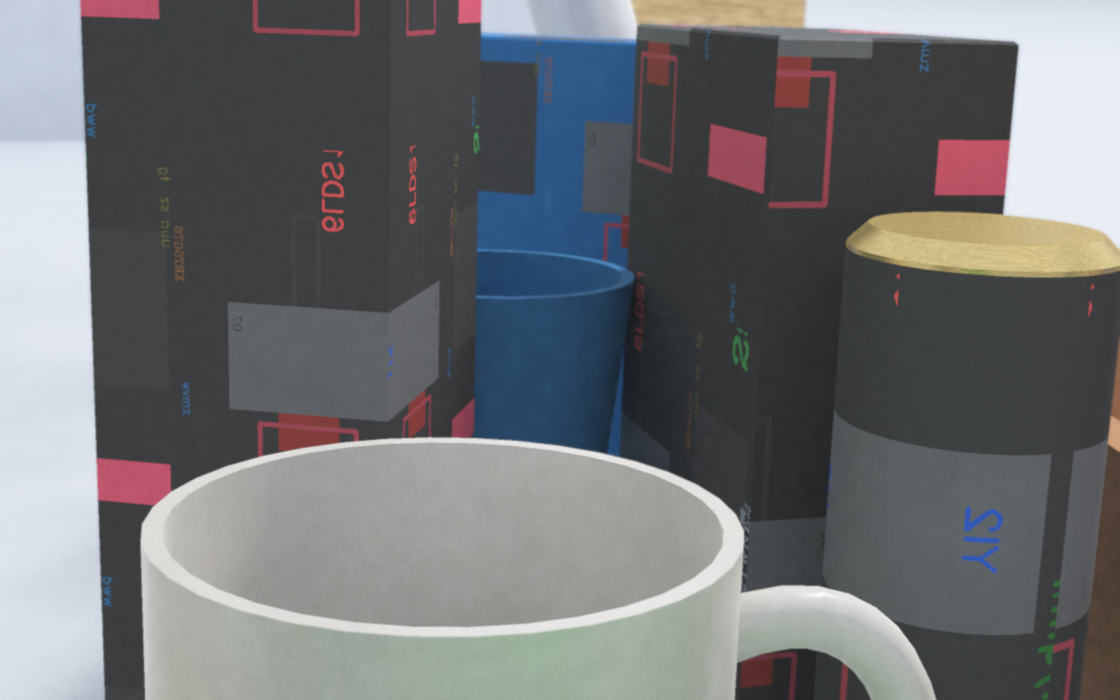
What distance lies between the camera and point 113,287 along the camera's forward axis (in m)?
0.320

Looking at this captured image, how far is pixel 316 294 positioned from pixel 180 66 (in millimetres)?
51

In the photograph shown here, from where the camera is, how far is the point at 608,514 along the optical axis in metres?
0.271

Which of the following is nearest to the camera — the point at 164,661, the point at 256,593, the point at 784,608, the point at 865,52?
the point at 164,661

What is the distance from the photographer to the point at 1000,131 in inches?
13.84

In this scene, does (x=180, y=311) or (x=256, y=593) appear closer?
(x=256, y=593)

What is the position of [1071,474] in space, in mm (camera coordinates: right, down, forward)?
(95, 23, 296)

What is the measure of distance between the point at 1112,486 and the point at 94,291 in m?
0.236

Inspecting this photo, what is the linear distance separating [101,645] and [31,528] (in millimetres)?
103

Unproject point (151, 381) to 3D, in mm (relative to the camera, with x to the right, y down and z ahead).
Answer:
(-83, 6, 323)

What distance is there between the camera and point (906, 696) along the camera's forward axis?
249 millimetres

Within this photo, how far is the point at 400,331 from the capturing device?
319mm

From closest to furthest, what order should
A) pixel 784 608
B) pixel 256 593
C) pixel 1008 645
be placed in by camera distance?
pixel 784 608 → pixel 256 593 → pixel 1008 645

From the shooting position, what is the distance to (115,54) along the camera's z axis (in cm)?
31.0

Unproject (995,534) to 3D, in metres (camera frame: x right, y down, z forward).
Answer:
(0.081, 0.034, 0.295)

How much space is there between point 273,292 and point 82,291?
0.637 metres

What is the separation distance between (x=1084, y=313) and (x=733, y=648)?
0.346 ft

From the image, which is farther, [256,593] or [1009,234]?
[1009,234]

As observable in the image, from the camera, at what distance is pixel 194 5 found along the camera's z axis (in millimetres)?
305

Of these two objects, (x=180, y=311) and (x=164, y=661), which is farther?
(x=180, y=311)

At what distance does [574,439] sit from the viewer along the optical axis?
16.21 inches

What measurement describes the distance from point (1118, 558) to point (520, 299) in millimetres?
155

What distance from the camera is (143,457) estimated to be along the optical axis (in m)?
0.327
